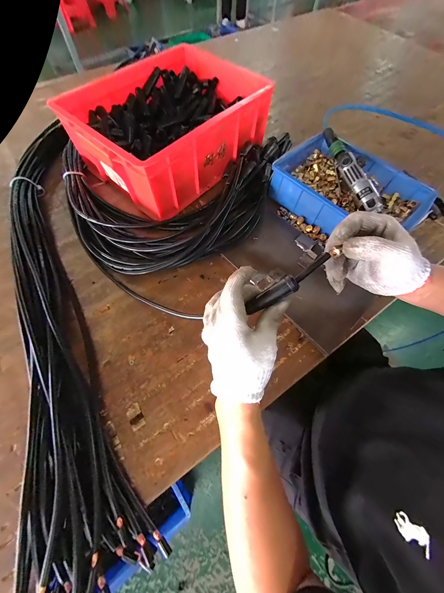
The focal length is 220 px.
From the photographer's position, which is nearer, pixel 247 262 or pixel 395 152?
pixel 247 262

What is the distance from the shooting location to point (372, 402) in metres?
0.322

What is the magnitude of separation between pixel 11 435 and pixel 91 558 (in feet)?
0.664

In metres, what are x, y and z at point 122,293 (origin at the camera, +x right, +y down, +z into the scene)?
(-0.195, -0.006, 0.429)

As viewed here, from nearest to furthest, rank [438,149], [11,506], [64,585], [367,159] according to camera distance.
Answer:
[64,585], [11,506], [367,159], [438,149]

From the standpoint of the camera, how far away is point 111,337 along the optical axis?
38.8cm

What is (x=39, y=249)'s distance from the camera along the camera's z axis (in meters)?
0.432

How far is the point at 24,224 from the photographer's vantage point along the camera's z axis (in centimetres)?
43.8

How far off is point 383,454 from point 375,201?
0.437 meters

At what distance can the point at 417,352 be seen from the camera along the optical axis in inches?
42.37

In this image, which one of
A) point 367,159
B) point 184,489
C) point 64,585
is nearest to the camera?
point 64,585

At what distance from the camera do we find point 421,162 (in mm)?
599

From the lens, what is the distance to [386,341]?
1.150 meters

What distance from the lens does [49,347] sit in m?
0.339

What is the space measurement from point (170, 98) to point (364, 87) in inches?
32.30

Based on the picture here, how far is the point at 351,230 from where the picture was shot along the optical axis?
0.853ft

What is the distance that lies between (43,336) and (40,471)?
18.0 cm

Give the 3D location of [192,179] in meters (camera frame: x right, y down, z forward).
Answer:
(-0.066, -0.264, 0.492)

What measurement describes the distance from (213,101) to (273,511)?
2.700 feet

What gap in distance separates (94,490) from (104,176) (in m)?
0.602

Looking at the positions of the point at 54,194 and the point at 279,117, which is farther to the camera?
the point at 279,117

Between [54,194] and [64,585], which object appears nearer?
[64,585]

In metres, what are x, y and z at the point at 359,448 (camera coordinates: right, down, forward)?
(0.176, 0.195, 0.279)
